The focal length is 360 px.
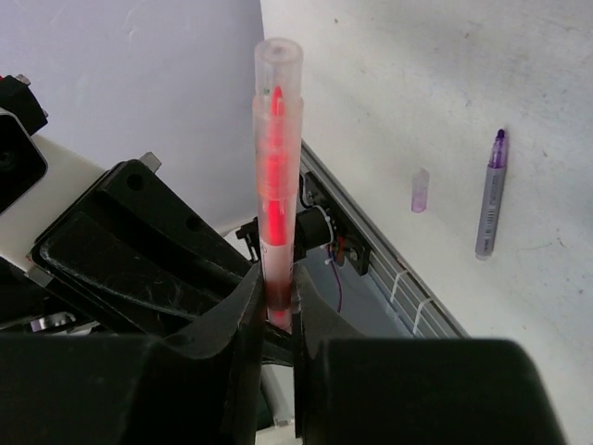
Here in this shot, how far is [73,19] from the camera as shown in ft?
1.750

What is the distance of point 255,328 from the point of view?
0.336ft

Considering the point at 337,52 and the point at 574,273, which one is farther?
the point at 337,52

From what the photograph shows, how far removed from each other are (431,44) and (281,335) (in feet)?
0.802

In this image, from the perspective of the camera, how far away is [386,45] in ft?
1.051

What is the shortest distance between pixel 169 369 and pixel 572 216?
0.818 ft

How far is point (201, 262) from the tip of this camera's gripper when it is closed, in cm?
4.1

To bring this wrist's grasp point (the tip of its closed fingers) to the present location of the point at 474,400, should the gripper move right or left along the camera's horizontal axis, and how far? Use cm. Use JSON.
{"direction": "right", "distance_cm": 2.2}

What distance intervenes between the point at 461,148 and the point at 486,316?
15.0cm

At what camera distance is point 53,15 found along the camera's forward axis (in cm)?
52.1

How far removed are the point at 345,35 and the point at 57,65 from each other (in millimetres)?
465

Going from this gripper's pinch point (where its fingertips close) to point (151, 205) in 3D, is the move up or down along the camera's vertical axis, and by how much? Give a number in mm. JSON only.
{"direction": "up", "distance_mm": 27}

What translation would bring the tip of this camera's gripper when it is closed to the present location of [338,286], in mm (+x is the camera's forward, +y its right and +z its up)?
(510, 82, -90)

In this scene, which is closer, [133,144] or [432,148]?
[432,148]

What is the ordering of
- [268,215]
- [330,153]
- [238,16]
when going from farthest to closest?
[238,16] > [330,153] > [268,215]

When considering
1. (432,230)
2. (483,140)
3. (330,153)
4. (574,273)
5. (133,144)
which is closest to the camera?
(574,273)

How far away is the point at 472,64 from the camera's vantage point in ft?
0.799

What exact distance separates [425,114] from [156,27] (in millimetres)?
494

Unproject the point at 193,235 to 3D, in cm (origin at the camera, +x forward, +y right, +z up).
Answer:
(16.8, -4.8, -0.4)

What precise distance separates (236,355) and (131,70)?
669mm

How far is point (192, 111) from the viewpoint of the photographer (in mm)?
701

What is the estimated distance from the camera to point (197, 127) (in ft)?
2.385

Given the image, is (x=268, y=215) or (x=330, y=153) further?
(x=330, y=153)

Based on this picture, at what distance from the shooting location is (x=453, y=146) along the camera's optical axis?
28.6 cm

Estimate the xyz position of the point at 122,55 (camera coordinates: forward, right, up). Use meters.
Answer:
(0.590, -0.285, 0.283)

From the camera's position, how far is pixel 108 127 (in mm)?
653

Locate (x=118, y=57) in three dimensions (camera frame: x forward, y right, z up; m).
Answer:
(0.588, -0.292, 0.279)
